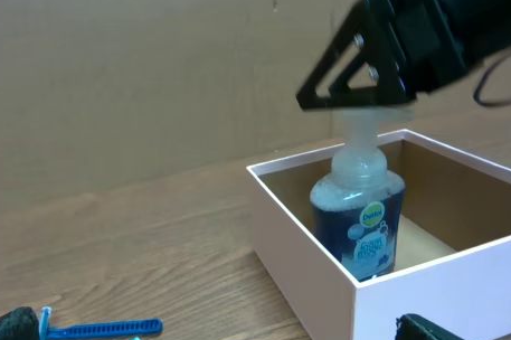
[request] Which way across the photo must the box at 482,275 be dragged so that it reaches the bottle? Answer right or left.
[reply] Left
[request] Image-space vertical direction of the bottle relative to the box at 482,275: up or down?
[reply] Up
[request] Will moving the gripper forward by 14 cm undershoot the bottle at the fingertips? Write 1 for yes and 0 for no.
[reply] 1
